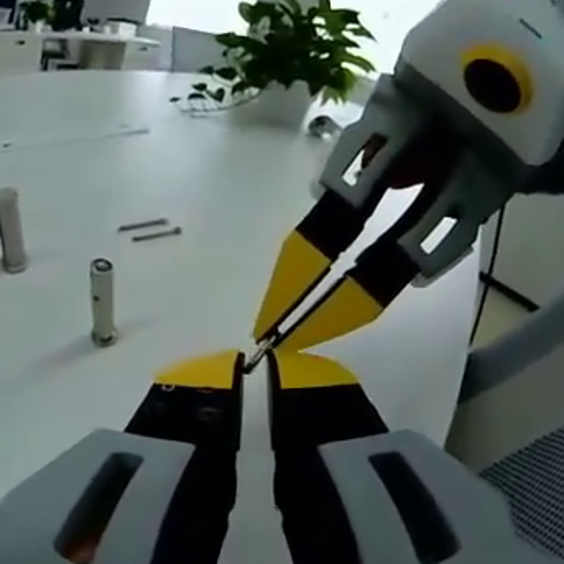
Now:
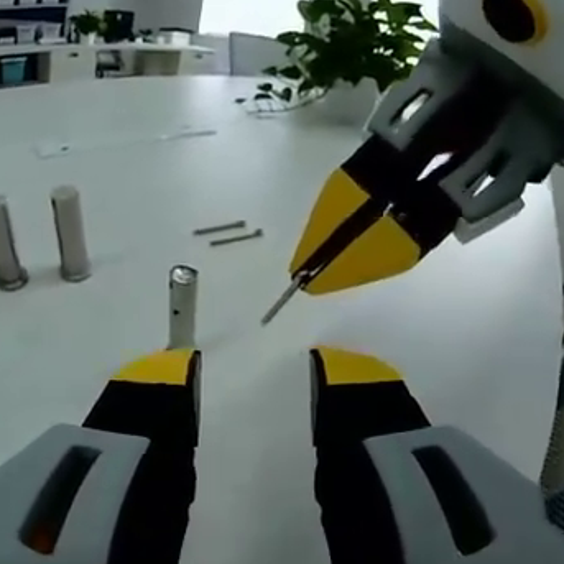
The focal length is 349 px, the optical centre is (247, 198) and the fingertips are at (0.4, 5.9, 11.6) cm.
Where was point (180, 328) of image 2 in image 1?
[101, 313]
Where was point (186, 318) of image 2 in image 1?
[105, 304]
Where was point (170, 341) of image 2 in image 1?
[94, 326]
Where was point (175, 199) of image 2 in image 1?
[106, 198]
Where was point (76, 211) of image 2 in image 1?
[15, 210]
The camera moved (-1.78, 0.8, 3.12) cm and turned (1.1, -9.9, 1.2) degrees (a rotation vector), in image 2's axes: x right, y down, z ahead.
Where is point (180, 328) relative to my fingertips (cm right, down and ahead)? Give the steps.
In image 1: (101, 313)
Lens distortion: too large to triangulate
Depth ≈ 16.6 cm
Right of the camera ≈ -3.4 cm
Down from the camera ≈ 6.6 cm
Offset = (right, down, depth) − fingertips = (-3.4, 6.6, 16.6) − (0.4, 5.9, 11.6) = (-3.8, 0.7, 5.0) cm
Would closing now pinch that exact spot? no
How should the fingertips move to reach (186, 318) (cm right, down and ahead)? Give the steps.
In image 1: (105, 304)
Lens distortion: too large to triangulate
Depth ≈ 16.3 cm
Right of the camera ≈ -3.0 cm
Down from the camera ≈ 5.9 cm
Offset = (right, down, depth) − fingertips = (-3.0, 5.9, 16.3) − (0.4, 5.9, 11.6) = (-3.4, 0.0, 4.7) cm
Would closing now pinch that exact spot? no
